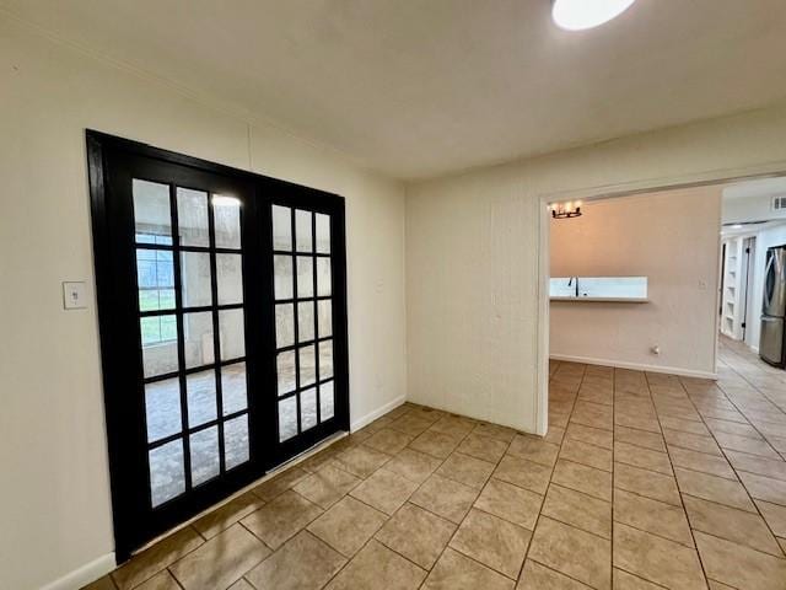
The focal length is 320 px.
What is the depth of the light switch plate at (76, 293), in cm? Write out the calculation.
Endpoints: (74, 281), (74, 310)
True size ≈ 13.4 cm
Size in pixels = 310 − 281 = 29 px
Distance = focal length × true size / size in pixels = 320 × 13.4 / 29 = 147.9 cm
